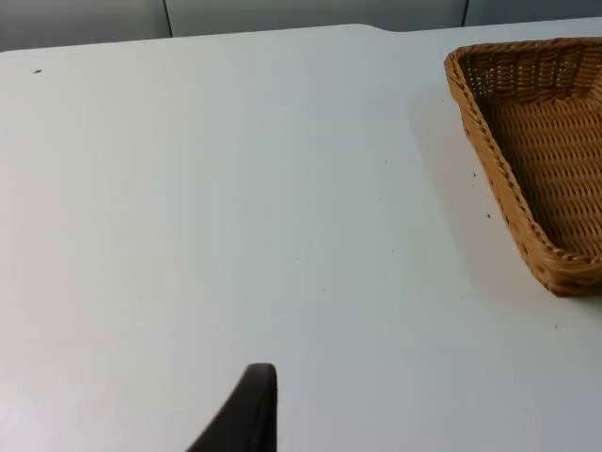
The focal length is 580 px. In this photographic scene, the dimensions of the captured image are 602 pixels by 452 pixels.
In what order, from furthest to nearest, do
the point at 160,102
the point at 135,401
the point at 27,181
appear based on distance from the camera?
1. the point at 160,102
2. the point at 27,181
3. the point at 135,401

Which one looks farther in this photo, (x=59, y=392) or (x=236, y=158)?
(x=236, y=158)

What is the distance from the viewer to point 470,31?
2.417ft

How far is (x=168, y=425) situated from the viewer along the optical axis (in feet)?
1.330

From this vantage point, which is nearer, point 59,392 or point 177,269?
point 59,392

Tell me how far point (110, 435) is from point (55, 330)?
106 millimetres

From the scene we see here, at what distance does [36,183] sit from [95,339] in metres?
0.204

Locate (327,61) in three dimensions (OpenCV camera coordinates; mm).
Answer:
(28, -212, 702)

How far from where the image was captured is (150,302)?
0.474 m

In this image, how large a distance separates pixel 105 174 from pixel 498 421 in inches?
16.52

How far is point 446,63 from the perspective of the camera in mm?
586

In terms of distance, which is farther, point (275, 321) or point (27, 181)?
point (27, 181)

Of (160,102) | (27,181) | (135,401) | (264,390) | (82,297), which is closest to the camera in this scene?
(264,390)

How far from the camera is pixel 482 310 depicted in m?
0.458

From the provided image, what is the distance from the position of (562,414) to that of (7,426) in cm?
38.6

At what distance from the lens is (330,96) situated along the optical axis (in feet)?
2.146

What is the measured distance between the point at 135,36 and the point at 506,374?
25.97 inches

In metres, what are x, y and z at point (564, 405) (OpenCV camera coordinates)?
(0.181, 0.117, 0.405)

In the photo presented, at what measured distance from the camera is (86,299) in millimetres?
479

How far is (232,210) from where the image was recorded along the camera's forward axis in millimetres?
540

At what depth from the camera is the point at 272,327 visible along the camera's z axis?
1.491 feet

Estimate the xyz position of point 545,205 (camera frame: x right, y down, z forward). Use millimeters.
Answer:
(215, -27, 521)

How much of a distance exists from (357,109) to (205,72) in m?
0.195
